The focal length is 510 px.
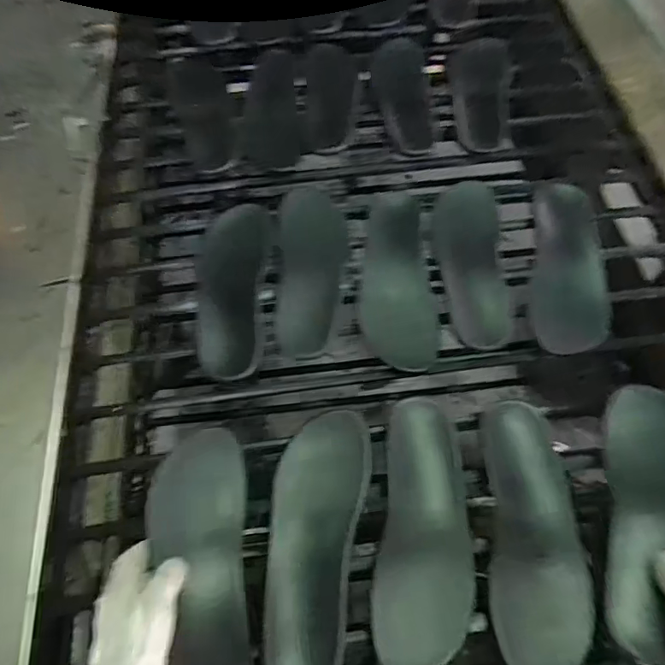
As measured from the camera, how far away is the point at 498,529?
50.5 cm

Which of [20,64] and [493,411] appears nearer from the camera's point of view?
[493,411]

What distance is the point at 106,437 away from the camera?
784 mm

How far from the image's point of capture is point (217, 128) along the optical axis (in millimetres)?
772

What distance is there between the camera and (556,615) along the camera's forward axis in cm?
46.7

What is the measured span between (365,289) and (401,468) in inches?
8.86

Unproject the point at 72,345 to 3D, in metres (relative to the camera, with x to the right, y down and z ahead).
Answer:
(-0.302, 0.015, 0.588)

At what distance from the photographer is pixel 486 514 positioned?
1.676 ft

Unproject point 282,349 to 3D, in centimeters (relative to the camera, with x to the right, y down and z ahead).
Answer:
(-5.8, 1.9, 58.6)

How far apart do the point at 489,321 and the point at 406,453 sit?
7.26 inches

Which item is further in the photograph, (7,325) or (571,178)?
(571,178)

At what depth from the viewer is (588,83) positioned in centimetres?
82.3

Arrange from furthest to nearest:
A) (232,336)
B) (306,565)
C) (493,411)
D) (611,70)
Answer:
(611,70) → (232,336) → (493,411) → (306,565)

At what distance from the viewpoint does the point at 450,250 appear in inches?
25.40

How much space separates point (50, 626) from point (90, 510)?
0.23 m

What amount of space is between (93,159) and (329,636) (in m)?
0.68

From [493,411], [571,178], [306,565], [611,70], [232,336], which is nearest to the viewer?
[306,565]

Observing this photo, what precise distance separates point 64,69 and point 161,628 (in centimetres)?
85.8

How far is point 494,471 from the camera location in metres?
0.52

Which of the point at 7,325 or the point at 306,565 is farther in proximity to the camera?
the point at 7,325

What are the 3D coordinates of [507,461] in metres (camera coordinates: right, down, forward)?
(0.179, 0.133, 0.520)

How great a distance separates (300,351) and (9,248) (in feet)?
1.33

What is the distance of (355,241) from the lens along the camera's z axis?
65.3cm
